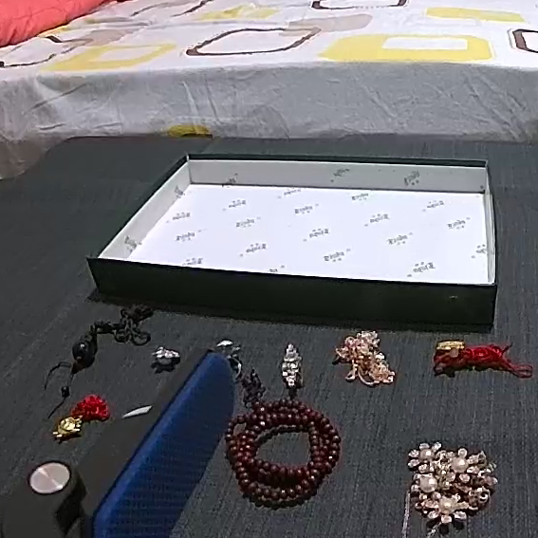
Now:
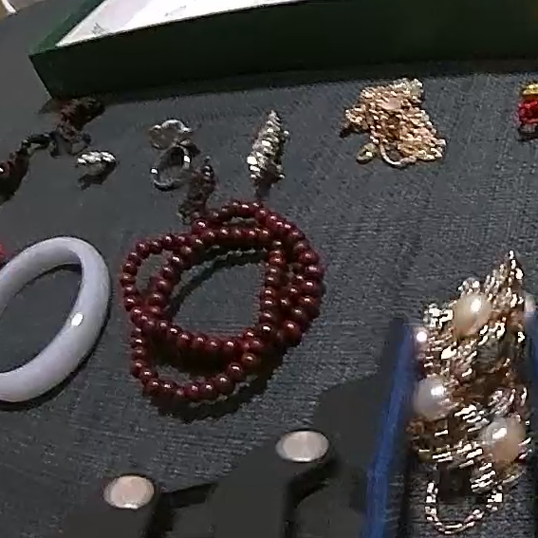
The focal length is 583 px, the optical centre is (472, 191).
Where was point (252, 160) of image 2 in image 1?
[286, 375]
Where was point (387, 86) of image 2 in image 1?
[358, 335]
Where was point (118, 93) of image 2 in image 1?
[160, 303]
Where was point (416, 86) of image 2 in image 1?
[374, 337]
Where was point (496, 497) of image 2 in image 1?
[433, 535]
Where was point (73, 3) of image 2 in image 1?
[77, 190]
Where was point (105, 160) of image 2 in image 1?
[174, 356]
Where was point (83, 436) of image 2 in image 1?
[208, 518]
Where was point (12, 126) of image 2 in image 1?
[64, 304]
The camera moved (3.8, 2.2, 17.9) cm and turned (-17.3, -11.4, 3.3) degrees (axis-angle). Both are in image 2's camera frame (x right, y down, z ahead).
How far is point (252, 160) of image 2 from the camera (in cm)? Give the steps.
Same point in image 1: (286, 375)
Lens distortion: too large to triangulate
Estimated depth ≈ 20.2 cm
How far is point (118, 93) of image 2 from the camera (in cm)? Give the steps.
Same point in image 1: (160, 303)
Lens distortion: too large to triangulate
Estimated depth ≈ 27.4 cm
